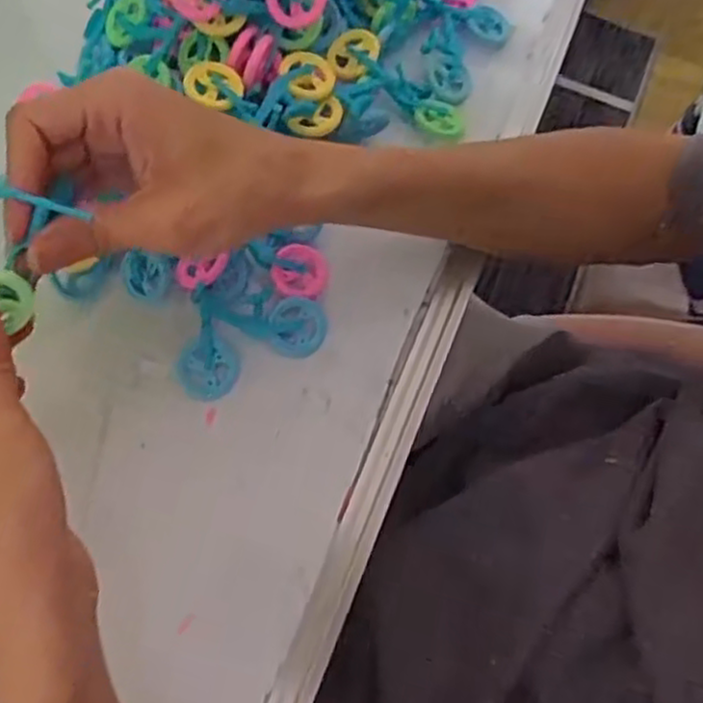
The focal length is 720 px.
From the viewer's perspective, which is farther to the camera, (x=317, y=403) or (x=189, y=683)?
(x=317, y=403)

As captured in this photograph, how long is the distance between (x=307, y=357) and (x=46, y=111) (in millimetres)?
173

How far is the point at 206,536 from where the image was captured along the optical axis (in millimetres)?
330

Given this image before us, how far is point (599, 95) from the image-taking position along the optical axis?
1.12 m

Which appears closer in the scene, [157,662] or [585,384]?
[157,662]

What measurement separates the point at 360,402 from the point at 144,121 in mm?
173

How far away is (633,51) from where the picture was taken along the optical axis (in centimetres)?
111.3

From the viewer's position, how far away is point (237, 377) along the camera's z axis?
0.35 m

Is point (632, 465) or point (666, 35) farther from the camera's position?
point (666, 35)

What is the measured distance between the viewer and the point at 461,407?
0.41 meters

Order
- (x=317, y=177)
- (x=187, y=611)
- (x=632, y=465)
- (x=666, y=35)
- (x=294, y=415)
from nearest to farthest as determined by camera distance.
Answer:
(x=317, y=177)
(x=187, y=611)
(x=294, y=415)
(x=632, y=465)
(x=666, y=35)

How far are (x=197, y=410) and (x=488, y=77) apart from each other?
0.862 feet

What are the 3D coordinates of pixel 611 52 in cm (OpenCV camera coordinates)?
(36.7, -43.6, 111.1)

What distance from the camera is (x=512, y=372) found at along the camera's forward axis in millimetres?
408

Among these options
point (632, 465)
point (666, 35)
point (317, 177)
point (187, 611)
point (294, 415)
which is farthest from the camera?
point (666, 35)

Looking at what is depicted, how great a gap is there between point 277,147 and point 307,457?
0.15 m

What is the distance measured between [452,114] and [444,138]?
0.056 ft

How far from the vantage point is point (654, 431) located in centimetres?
39.1

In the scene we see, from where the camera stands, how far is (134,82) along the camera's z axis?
25.6cm

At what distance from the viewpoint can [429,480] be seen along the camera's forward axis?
0.40 metres

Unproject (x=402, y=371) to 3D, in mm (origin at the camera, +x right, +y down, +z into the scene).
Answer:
(22, 10, 371)

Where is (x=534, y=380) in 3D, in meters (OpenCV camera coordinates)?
(0.094, 0.015, 0.407)

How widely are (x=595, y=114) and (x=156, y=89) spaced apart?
3.251 ft
